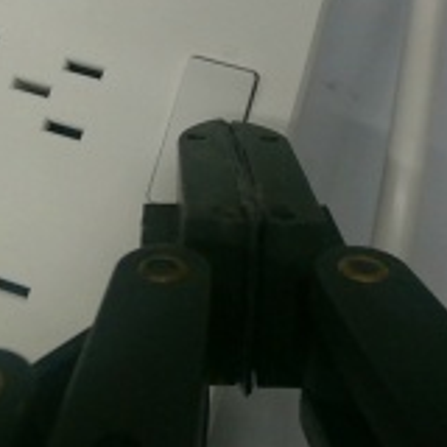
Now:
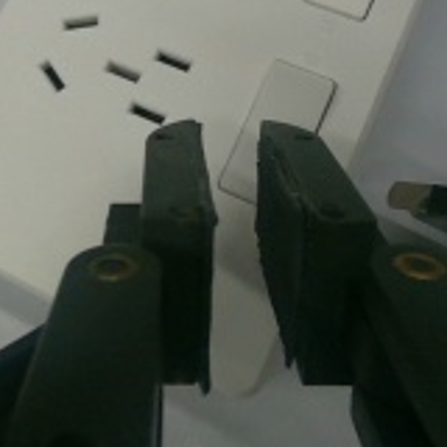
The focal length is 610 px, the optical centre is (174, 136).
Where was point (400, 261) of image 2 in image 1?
on the gripper
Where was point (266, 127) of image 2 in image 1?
on the gripper
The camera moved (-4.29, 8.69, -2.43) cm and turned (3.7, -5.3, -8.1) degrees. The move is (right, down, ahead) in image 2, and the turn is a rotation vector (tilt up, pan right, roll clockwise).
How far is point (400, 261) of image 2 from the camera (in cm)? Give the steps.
Same point in image 1: it moves with the camera, so can't triangulate
Estimated depth ~ 7.0 cm
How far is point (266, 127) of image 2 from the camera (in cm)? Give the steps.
Same point in image 1: it moves with the camera, so can't triangulate
Estimated depth ~ 9.5 cm
